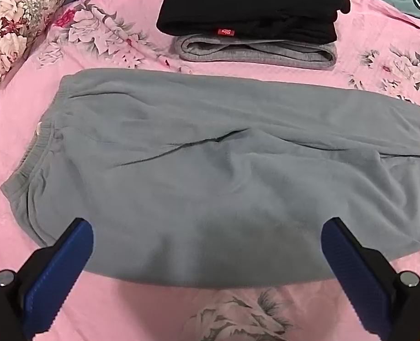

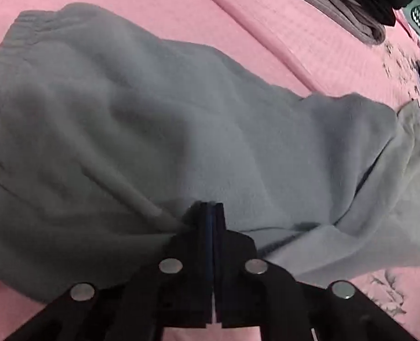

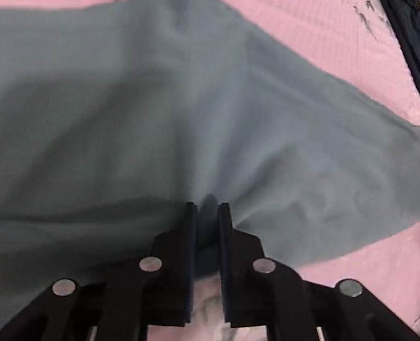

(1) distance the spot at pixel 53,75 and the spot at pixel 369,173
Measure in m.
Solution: 0.24 m.
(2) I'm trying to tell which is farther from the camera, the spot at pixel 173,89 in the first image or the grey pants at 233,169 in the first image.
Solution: The spot at pixel 173,89 in the first image.
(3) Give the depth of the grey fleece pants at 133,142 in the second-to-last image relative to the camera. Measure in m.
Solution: 0.11 m.
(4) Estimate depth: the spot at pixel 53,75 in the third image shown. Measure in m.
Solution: 0.11 m.
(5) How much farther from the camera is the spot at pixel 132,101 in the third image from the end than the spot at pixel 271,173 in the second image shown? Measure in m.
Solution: 0.18 m.
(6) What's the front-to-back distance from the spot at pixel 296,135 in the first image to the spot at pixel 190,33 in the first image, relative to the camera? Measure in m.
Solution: 0.05 m.
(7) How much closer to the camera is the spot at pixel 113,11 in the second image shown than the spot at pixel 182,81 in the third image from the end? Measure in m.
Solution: 0.20 m.
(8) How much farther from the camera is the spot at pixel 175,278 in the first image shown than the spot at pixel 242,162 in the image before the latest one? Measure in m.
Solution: 0.08 m.
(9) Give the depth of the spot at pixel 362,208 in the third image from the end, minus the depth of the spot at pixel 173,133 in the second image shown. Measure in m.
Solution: 0.15 m.
